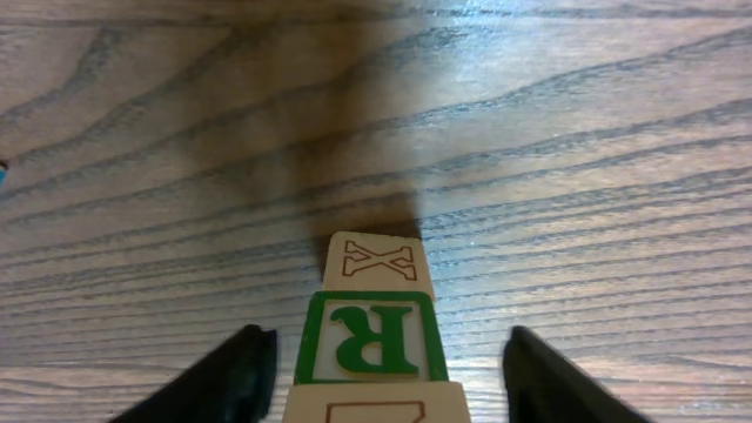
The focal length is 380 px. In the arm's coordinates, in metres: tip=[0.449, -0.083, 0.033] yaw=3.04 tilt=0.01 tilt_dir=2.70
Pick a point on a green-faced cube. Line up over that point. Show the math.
Green-faced cube: at (371, 340)
Where the gripper would land: (374, 263)
Offset right in the image ≈ 0.000 m
Offset up in the image ≈ 0.011 m, ignoring height (the point only appears below the landing spot because of the viewpoint)
Image right, in the arm's axes = (cos(yaw), sin(yaw)) = (cos(3.04), sin(3.04)) = (-0.995, 0.101)
Image up, in the arm's axes = (-sin(yaw), cos(yaw)) = (-0.101, -0.995)
Move = offset right * image right + offset up * image up = 0.000 * (-0.995, 0.101) + 0.011 * (-0.101, -0.995) = (-0.001, -0.011) m
New position = tip + move = (0.449, -0.083) + (-0.001, -0.011) = (0.448, -0.094) m
Length of the move = sqrt((-0.001)^2 + (-0.011)^2) = 0.011 m
Lined up before the move (within 0.02 m)? 0.011 < 0.02, so yes
